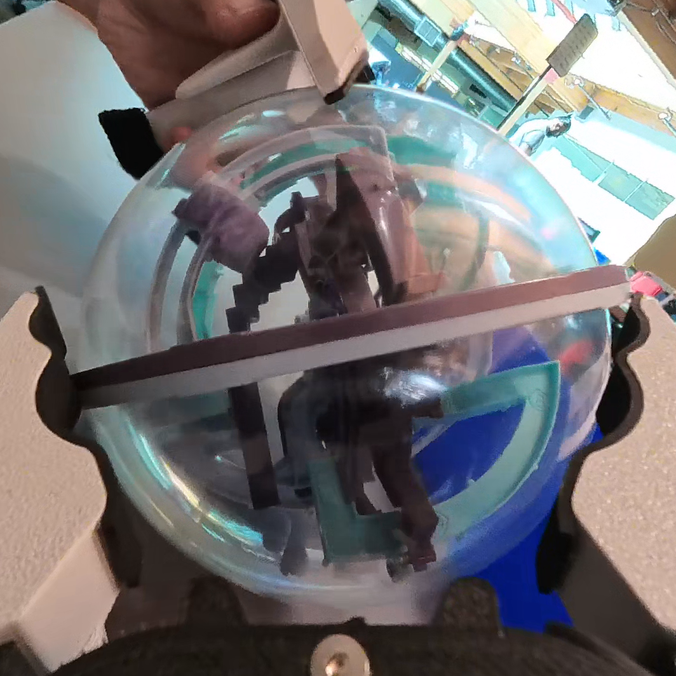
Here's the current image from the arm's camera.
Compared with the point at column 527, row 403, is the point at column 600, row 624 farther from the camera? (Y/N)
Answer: N
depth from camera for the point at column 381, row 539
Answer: Around 0.111 meters
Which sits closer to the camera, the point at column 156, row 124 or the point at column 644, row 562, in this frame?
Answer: The point at column 644, row 562
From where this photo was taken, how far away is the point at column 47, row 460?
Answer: Around 0.076 meters
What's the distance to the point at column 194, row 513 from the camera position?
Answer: Around 0.113 meters
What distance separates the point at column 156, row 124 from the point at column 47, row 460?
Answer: Around 0.176 meters
